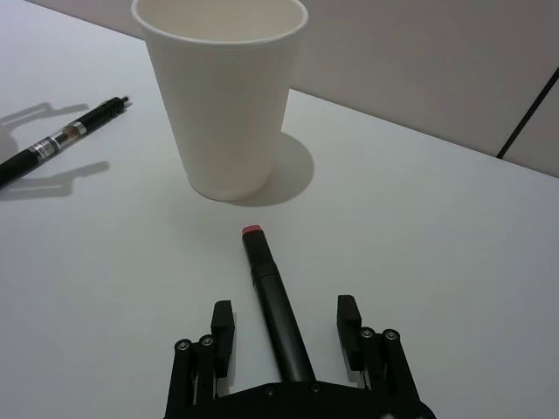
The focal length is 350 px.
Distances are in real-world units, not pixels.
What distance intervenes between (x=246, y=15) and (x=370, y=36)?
129 millimetres

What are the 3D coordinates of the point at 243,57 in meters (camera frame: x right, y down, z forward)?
(-0.015, -0.068, 0.152)

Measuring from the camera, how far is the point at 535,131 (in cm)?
27.6

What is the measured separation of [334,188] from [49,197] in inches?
8.07

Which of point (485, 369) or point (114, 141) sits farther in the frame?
point (114, 141)

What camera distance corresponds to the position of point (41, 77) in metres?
0.335

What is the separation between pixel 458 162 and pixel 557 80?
0.085 metres

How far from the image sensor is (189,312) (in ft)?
0.631

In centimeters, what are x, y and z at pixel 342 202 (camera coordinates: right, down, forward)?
(4.8, -0.5, 25.3)

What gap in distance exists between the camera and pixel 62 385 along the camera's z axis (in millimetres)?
164

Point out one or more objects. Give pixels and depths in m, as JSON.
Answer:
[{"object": "red-tipped marker", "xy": [264, 271], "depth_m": 0.195}]

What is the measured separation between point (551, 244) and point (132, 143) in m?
0.325

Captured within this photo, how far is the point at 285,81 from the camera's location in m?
0.181

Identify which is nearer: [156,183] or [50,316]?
[50,316]

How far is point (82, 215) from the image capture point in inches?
9.10

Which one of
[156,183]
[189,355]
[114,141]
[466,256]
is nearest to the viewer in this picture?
[189,355]

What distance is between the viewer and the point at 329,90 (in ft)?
1.106

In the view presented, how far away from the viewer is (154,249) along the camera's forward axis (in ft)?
0.717
